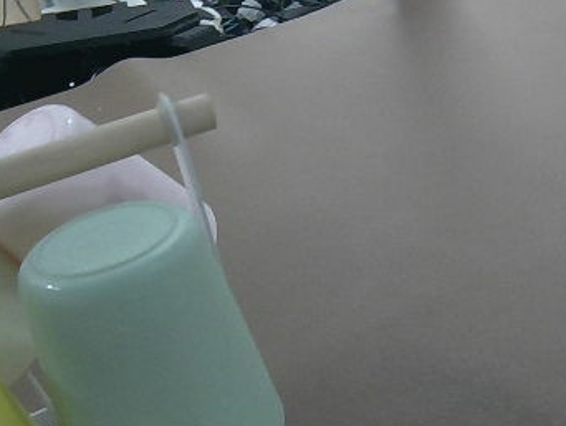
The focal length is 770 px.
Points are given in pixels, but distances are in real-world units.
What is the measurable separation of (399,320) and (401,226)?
92 mm

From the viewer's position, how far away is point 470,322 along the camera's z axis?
411 mm

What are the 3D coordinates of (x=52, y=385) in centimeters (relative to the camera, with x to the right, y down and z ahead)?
(-7.0, 5.3, 23.5)

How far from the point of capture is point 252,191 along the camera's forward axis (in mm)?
565

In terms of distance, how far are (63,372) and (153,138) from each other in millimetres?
86

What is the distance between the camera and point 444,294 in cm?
43.5

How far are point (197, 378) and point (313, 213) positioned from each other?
30.6 centimetres

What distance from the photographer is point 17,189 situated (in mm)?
259

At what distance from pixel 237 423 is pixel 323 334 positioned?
0.185m

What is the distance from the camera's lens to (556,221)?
1.556 ft

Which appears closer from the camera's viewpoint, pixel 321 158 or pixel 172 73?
pixel 321 158

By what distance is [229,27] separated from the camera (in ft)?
3.367

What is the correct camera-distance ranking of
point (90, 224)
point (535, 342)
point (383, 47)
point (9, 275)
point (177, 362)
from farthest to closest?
point (383, 47)
point (535, 342)
point (9, 275)
point (90, 224)
point (177, 362)

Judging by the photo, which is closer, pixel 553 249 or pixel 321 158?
pixel 553 249

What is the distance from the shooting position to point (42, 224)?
0.298m

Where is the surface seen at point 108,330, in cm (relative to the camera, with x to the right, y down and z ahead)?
(-4.9, 3.3, 21.8)

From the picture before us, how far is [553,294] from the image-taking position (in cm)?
41.9

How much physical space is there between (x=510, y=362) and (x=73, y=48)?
1.957 feet

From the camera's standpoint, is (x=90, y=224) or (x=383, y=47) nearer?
(x=90, y=224)

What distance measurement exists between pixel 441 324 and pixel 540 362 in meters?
0.057

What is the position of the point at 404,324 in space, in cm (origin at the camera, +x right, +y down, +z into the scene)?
(6.7, 6.1, 41.9)

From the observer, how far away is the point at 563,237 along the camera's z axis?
0.460 metres

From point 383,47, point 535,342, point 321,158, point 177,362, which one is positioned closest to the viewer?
point 177,362
